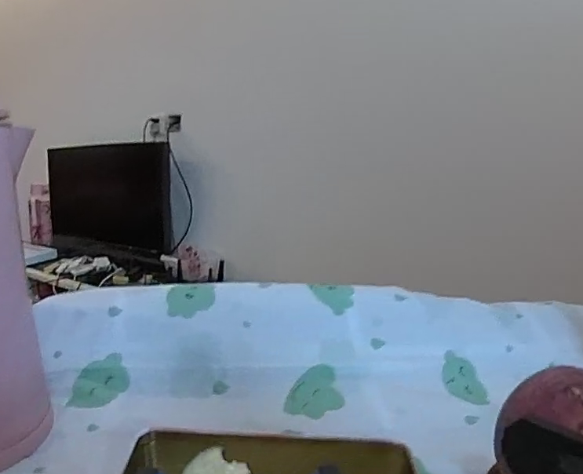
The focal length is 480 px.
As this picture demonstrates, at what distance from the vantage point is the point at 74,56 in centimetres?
209.4

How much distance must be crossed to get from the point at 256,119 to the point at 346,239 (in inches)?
20.73

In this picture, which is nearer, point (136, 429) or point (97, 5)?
point (136, 429)

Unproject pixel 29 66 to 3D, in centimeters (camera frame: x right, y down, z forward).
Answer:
(-138.7, -104.3, 228.8)

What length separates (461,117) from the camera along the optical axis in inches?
52.63

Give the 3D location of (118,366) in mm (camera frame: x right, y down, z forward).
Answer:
(-141, 102, 363)

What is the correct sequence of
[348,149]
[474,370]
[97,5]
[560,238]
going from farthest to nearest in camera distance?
[97,5], [348,149], [560,238], [474,370]

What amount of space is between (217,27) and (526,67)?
1.078m

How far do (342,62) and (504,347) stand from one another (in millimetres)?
1251

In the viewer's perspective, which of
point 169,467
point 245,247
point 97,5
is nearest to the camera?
point 169,467

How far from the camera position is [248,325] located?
40.9 cm

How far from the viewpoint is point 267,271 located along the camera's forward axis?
5.619ft

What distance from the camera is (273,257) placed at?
1.696 meters

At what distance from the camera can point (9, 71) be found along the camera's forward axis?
2.395 meters

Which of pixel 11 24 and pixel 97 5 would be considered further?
pixel 11 24

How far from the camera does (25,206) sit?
7.825ft

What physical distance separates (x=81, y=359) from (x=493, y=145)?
1268 mm

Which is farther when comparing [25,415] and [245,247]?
[245,247]

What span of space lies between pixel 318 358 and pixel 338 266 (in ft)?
3.886

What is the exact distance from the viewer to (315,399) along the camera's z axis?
0.364m

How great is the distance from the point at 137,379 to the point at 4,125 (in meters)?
0.223

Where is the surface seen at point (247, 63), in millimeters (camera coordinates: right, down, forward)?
(-140, -632, 1654)

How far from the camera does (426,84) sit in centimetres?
137.2
